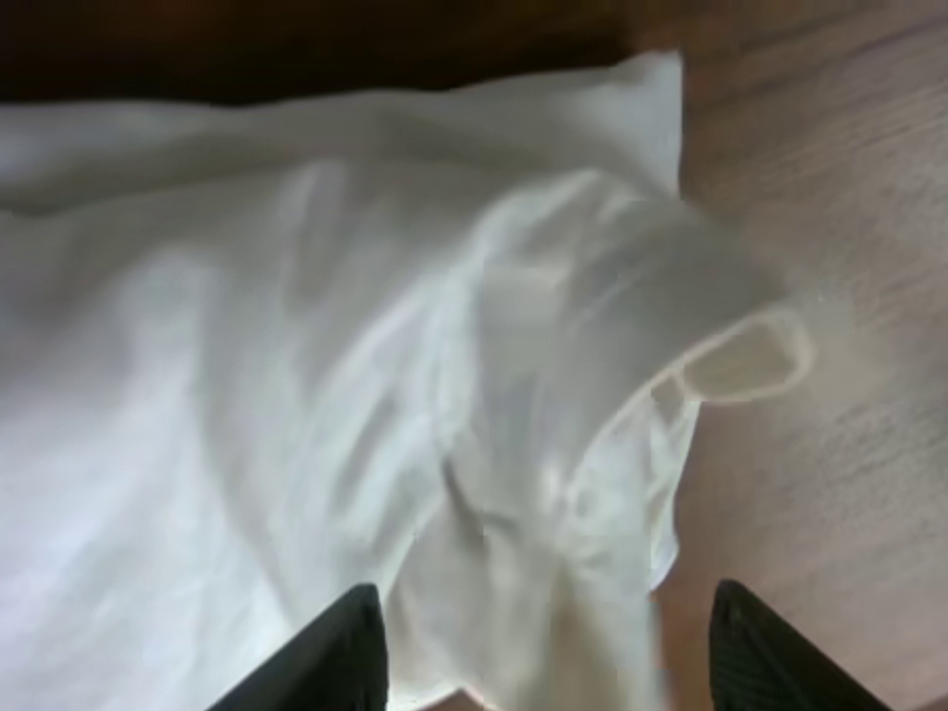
Along the gripper's pointing direction, the white cloth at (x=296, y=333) lies ahead of the fingertips by 8 cm.
The off-center distance of the white cloth from the gripper centerline is 6 cm to the left.
In the wrist camera image, the vertical offset of the white cloth from the gripper's pointing line is 1 cm up.
